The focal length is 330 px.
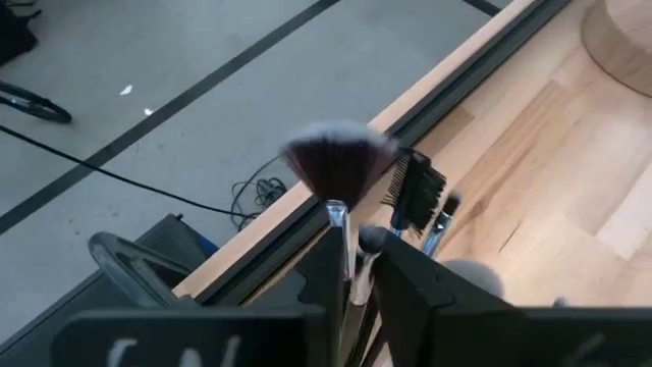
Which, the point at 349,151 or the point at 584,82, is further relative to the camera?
the point at 584,82

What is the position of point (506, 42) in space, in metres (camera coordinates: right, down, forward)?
(0.154, -0.125, 0.283)

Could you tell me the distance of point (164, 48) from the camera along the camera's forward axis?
4.841 ft

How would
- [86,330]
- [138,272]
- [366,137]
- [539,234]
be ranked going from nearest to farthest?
1. [86,330]
2. [366,137]
3. [138,272]
4. [539,234]

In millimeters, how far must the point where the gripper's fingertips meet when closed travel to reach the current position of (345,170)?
25

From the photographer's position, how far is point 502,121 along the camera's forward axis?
26.6 cm

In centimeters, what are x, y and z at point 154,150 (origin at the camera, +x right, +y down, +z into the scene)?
(-66.7, -13.8, 125.5)

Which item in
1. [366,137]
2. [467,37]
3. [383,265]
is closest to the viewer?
[383,265]

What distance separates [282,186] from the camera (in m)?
1.165

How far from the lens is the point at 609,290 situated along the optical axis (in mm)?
209

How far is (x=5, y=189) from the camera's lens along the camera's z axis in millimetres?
1214

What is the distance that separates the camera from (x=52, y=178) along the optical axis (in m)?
1.225

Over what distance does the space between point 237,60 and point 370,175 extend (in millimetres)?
1477

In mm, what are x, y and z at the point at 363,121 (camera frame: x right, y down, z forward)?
(132, -247, 1263)

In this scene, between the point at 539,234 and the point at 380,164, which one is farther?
the point at 539,234

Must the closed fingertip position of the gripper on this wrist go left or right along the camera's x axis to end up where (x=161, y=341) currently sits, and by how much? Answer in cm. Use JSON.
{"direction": "left", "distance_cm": 2.8}

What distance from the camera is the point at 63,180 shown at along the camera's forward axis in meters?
1.219

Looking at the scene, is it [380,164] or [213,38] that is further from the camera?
[213,38]

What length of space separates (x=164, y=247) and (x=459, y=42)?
1402 mm

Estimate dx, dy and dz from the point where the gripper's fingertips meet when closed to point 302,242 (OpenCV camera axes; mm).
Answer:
(-28, 18, 108)

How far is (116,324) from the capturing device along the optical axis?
3.5 centimetres

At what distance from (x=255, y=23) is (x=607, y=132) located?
154.8 centimetres

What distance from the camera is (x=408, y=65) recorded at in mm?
1373

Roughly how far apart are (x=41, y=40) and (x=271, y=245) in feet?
6.540

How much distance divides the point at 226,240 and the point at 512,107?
0.990 meters

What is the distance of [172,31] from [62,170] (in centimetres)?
77.4

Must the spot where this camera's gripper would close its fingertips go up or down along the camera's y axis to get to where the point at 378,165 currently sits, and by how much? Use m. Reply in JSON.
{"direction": "up", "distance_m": 0.026}
